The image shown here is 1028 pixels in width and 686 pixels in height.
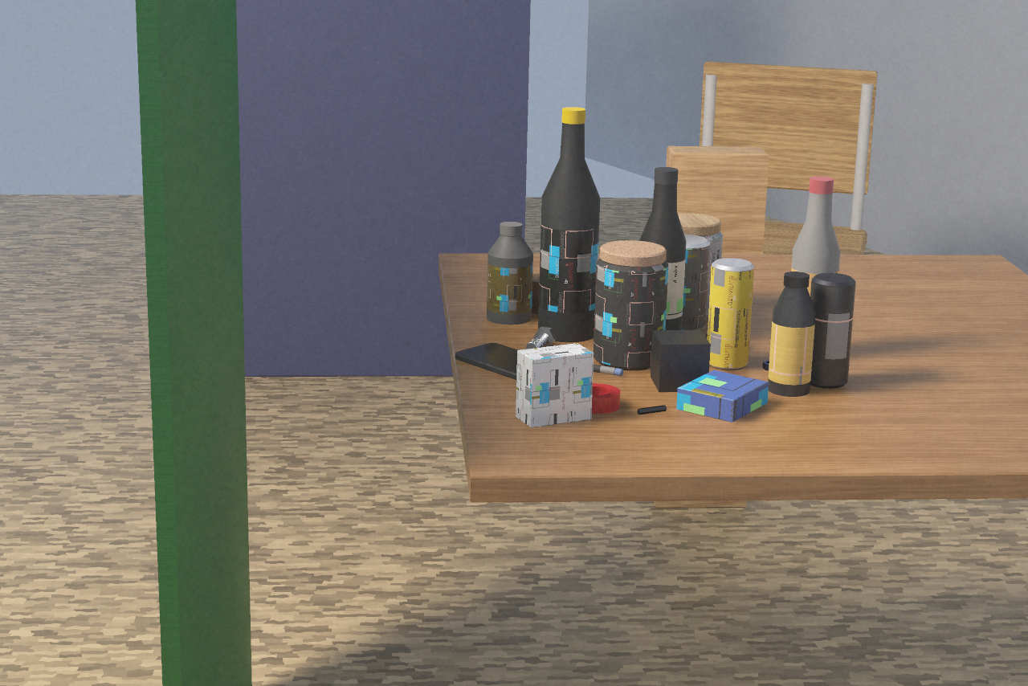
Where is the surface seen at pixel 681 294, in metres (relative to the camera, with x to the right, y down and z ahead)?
(0.217, -0.063, 2.290)

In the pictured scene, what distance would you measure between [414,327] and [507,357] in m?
2.408

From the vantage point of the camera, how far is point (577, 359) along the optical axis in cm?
199.6

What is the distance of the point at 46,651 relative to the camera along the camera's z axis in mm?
3115

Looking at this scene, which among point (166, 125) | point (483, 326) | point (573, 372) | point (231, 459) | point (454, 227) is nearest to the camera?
point (166, 125)

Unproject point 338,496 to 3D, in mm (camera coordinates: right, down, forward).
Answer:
(-381, 334, 3839)

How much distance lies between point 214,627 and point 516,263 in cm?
61.9

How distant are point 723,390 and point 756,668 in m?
1.198

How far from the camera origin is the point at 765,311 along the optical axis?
8.139 ft

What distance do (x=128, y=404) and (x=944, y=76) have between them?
9.442 feet

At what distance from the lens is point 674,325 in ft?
7.523

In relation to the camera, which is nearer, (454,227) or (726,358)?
(726,358)

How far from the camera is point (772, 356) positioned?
6.969 ft

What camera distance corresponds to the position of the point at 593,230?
2.284 meters

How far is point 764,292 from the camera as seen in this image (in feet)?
8.450

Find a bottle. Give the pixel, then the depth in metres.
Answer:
(510, 277), 2.368 metres

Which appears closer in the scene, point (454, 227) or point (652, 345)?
point (652, 345)

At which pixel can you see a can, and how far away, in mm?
(730, 313), 2188 mm

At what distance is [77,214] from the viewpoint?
20.841 ft
